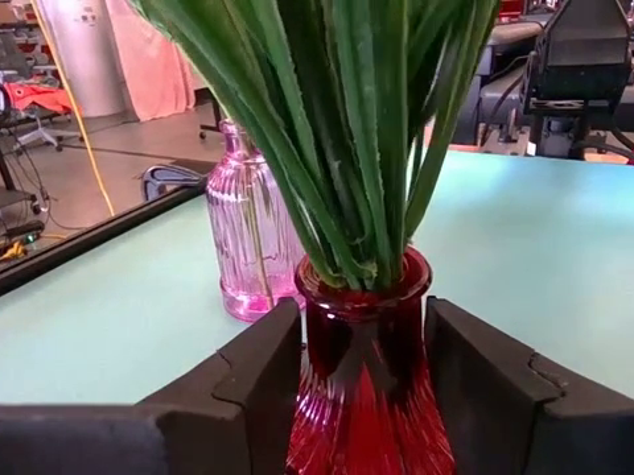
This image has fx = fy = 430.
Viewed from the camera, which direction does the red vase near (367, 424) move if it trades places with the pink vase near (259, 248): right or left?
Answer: Left
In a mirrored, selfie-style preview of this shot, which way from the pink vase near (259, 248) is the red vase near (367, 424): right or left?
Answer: Left
